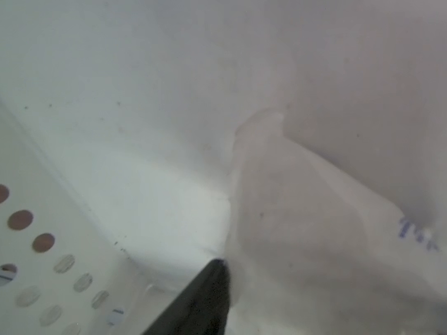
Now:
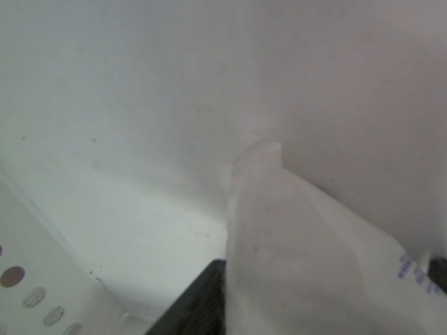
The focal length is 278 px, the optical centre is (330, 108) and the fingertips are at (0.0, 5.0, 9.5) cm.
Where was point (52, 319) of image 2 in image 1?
[81, 285]
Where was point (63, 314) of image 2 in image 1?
[91, 282]
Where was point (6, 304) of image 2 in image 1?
[39, 269]
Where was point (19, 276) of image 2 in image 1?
[49, 243]
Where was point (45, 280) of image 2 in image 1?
[73, 248]
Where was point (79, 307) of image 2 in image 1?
[106, 275]
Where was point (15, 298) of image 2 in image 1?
[46, 264]
